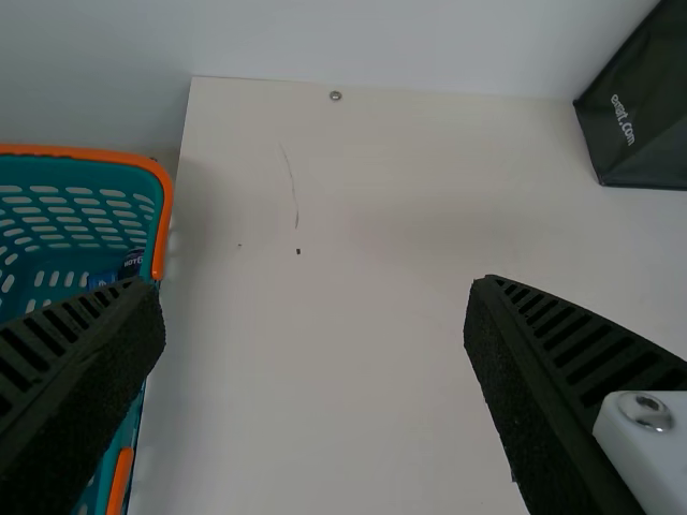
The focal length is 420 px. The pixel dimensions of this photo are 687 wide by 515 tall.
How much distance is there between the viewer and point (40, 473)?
6.7 cm

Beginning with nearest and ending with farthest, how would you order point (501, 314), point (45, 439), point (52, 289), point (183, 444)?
point (45, 439)
point (501, 314)
point (183, 444)
point (52, 289)

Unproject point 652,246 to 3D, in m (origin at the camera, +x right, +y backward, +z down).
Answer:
(0.348, -0.467, -0.005)

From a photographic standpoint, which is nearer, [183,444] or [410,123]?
[183,444]

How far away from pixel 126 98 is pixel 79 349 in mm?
528

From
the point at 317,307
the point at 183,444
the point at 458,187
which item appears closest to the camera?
the point at 183,444

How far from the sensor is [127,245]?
0.51 metres

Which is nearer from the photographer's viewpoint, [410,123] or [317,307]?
[317,307]

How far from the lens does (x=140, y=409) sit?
342mm

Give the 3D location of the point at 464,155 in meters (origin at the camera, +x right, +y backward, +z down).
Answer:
(0.142, -0.490, -0.112)

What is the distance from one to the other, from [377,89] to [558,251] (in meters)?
0.28

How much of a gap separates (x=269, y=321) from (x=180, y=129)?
332 mm

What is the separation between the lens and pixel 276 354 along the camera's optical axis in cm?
37.6

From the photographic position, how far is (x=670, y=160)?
0.44m

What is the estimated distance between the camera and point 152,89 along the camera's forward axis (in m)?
0.51

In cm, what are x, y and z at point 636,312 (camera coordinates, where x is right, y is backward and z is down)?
(30.4, -43.1, 6.4)

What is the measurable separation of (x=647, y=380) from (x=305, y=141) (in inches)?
17.27

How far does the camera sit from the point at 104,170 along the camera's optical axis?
396 mm

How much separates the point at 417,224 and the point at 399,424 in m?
0.20

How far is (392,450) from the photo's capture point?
13.94 inches

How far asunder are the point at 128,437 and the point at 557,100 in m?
0.60

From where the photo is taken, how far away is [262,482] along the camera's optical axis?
1.096ft

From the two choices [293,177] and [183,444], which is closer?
[183,444]
